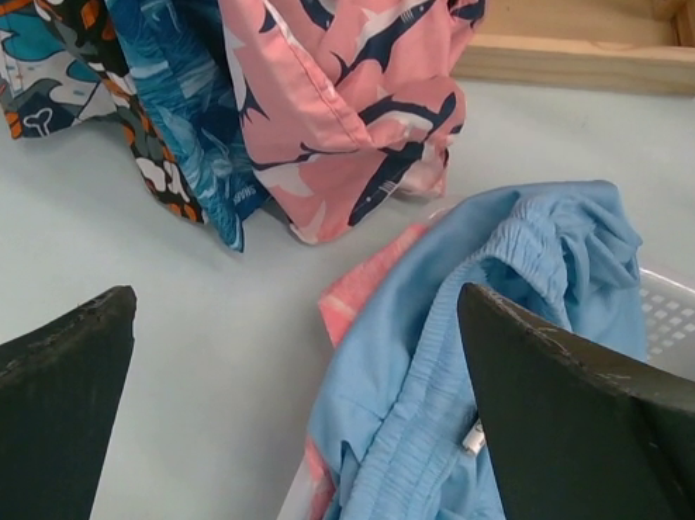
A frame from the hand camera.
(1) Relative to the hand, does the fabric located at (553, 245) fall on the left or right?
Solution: Right
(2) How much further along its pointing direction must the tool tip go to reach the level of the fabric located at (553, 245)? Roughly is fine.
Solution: About 11 cm
